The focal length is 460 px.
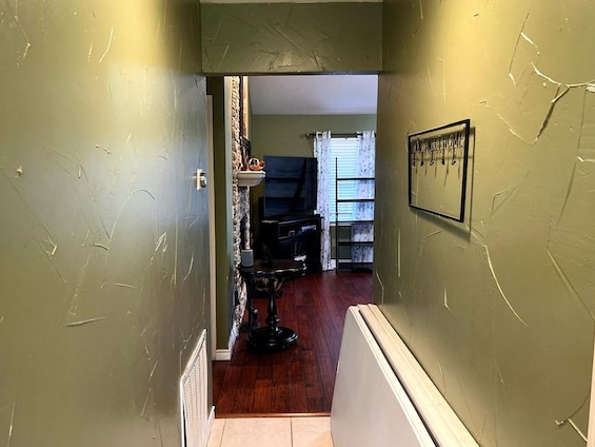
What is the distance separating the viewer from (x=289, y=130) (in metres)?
7.12

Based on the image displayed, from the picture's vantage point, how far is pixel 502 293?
40.6 inches

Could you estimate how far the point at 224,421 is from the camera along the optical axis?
280 centimetres

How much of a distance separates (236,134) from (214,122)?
946 millimetres

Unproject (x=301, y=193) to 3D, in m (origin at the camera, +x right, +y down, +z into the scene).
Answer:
(0.06, -0.45, 6.85)

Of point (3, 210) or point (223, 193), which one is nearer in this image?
point (3, 210)

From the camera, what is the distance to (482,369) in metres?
1.13

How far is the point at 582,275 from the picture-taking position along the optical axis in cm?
77

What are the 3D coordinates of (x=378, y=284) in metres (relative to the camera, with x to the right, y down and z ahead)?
(0.42, 0.32, 2.41)

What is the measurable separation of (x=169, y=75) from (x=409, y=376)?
4.46 ft

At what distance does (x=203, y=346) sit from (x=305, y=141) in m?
5.18

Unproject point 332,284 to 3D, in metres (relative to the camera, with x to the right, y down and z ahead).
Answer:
(0.47, 0.83, 6.31)

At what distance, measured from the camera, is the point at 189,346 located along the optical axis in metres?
2.03

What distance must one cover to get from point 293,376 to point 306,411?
495 mm

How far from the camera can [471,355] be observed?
3.94ft

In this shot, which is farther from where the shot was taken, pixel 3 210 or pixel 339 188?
pixel 339 188

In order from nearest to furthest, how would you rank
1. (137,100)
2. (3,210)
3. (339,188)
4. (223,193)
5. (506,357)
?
1. (3,210)
2. (506,357)
3. (137,100)
4. (223,193)
5. (339,188)

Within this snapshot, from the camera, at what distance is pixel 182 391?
73.1 inches

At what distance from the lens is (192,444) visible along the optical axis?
6.82ft

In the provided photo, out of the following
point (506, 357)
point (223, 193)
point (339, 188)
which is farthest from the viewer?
point (339, 188)

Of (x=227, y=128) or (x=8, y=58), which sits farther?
(x=227, y=128)

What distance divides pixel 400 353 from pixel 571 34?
1.26m

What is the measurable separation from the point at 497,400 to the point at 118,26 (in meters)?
1.28
